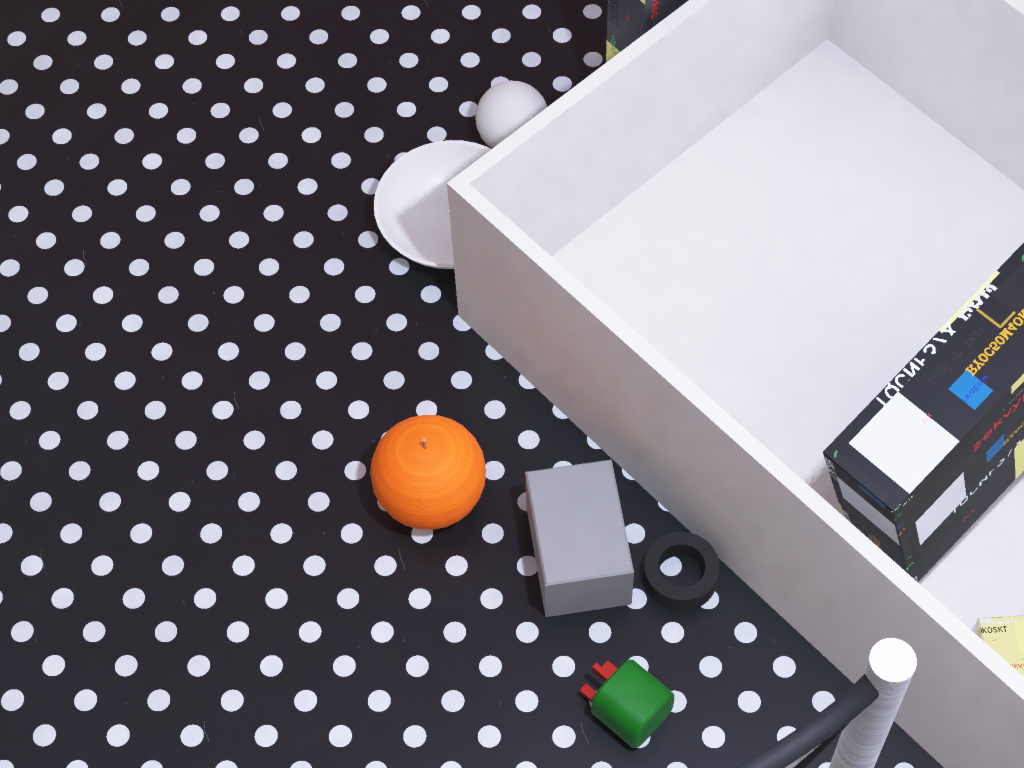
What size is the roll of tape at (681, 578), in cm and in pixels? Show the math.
True size ≈ 5.4 cm
Opposite edges: (681, 532), (681, 610)
Size in the image = 610 - 532 = 78 px
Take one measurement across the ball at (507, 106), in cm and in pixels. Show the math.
True size ≈ 5.3 cm
Opposite edges: (477, 129), (532, 87)
Size in the image = √((532 - 477)² + (129 - 87)²) = 69 px
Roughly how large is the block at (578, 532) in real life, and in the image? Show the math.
True size ≈ 9.8 cm
Opposite edges: (567, 466), (592, 609)
Size in the image = √((592 - 567)² + (609 - 466)²) = 145 px
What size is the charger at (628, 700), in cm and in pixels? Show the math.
True size ≈ 5.7 cm
Opposite edges: (592, 670), (658, 725)
Size in the image = √((658 - 592)² + (725 - 670)²) = 86 px
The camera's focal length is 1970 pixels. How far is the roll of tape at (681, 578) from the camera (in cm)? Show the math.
Distance = focal length · true size / size in the image = 1970 · 5.4 / 78 = 136.4 cm
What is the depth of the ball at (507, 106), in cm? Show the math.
Distance = focal length · true size / size in the image = 1970 · 5.3 / 69 = 151.3 cm
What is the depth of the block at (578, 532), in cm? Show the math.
Distance = focal length · true size / size in the image = 1970 · 9.8 / 145 = 133.1 cm
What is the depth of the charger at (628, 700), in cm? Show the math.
Distance = focal length · true size / size in the image = 1970 · 5.7 / 86 = 130.6 cm
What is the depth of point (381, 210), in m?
1.489
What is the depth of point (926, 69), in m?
1.512
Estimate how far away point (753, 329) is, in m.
1.456
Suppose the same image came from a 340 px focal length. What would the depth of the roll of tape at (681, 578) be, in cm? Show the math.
Distance = focal length · true size / size in the image = 340 · 5.4 / 78 = 23.5 cm
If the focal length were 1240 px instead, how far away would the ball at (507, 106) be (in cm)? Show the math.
Distance = focal length · true size / size in the image = 1240 · 5.3 / 69 = 95.2 cm
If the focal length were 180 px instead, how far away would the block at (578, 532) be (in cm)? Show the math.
Distance = focal length · true size / size in the image = 180 · 9.8 / 145 = 12.2 cm
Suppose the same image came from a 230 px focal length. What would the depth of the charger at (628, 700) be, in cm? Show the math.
Distance = focal length · true size / size in the image = 230 · 5.7 / 86 = 15.2 cm
